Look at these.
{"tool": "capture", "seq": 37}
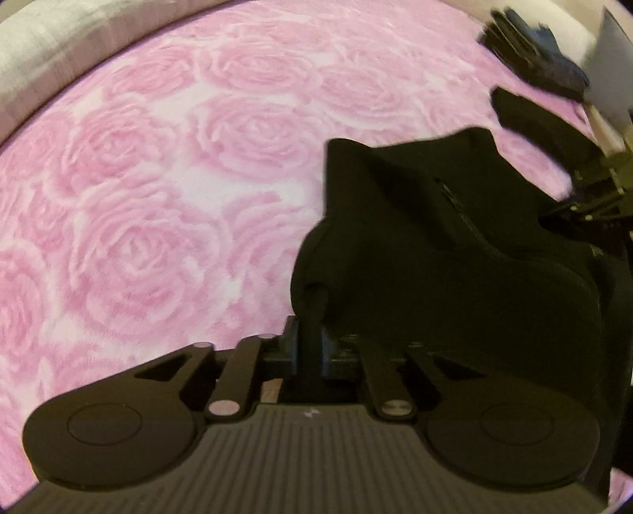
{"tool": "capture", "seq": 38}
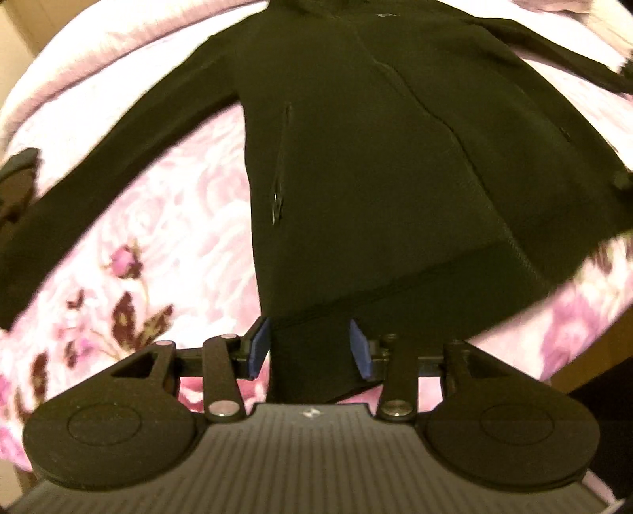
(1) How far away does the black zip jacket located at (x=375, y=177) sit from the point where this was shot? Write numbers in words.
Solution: twenty-one centimetres
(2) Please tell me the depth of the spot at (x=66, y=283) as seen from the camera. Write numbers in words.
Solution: twenty-three centimetres
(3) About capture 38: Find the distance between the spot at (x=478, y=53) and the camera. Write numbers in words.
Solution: twenty-nine centimetres
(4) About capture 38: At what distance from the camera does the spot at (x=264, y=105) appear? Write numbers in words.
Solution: twenty-seven centimetres
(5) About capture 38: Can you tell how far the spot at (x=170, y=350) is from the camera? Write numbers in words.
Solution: nine centimetres
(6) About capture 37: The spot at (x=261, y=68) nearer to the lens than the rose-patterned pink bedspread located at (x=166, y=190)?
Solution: nope
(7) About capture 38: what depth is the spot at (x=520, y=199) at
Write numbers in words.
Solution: twenty centimetres
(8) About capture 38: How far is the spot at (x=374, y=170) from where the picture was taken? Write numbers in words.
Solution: twenty-two centimetres
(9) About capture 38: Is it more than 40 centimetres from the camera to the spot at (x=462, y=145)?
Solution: nope
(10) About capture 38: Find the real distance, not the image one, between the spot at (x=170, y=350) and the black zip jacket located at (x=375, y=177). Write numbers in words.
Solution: eighteen centimetres
